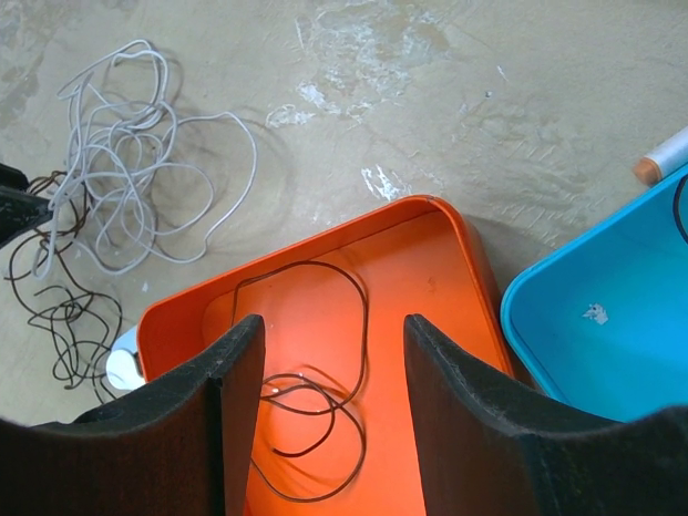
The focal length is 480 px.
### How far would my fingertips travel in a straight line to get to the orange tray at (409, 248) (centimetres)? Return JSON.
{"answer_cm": 12.2}

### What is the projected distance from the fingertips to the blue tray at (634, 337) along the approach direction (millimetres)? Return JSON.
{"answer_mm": 33}

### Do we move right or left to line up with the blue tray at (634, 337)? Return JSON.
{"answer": "right"}

